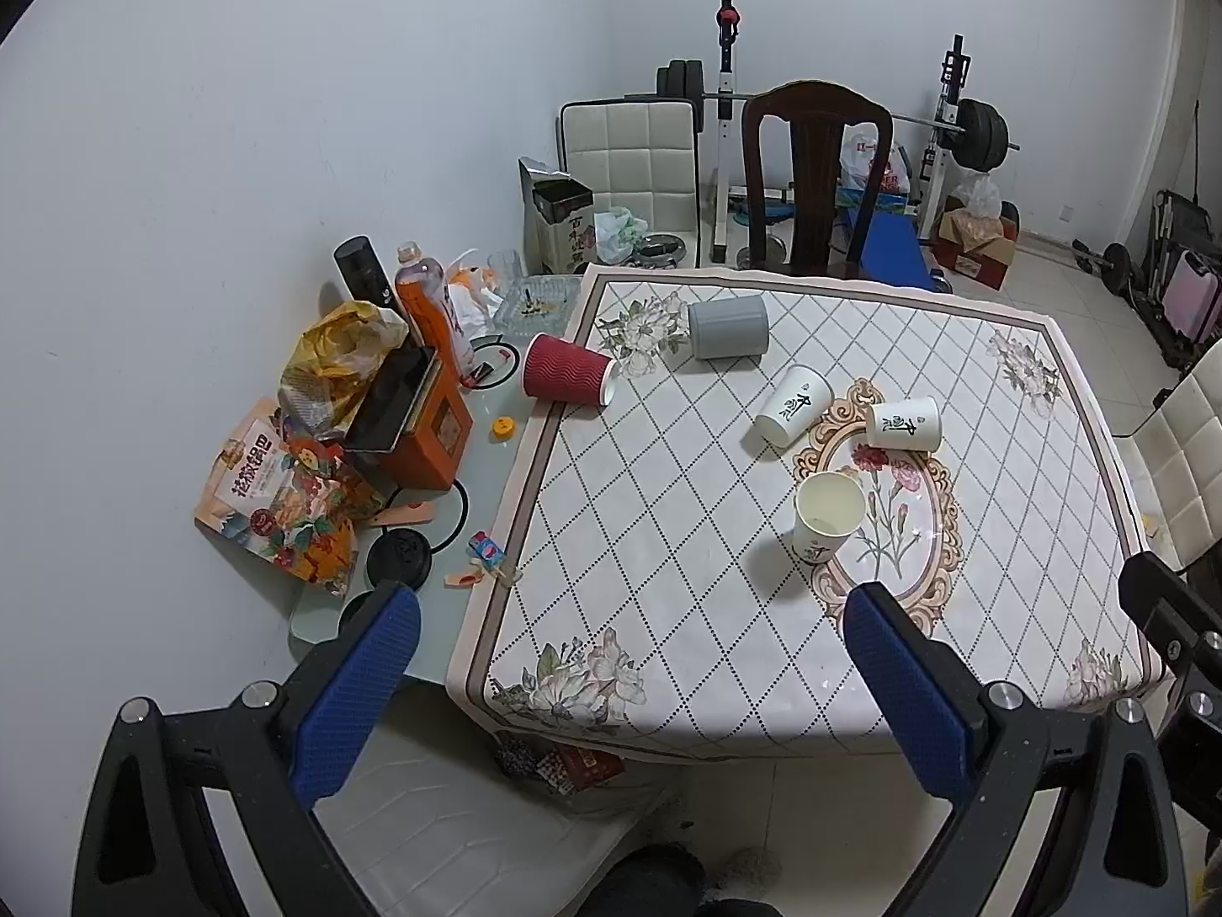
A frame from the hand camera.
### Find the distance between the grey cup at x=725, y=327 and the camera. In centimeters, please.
roughly 67.7 cm

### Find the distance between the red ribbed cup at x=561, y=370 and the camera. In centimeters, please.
roughly 65.5 cm

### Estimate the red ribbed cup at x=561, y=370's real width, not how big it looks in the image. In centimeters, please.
roughly 7.4 cm

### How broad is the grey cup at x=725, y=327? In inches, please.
roughly 4.2 in

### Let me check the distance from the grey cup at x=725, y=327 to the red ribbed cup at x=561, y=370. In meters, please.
roughly 0.224 m

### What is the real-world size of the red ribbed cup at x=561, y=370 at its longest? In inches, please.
roughly 4.8 in

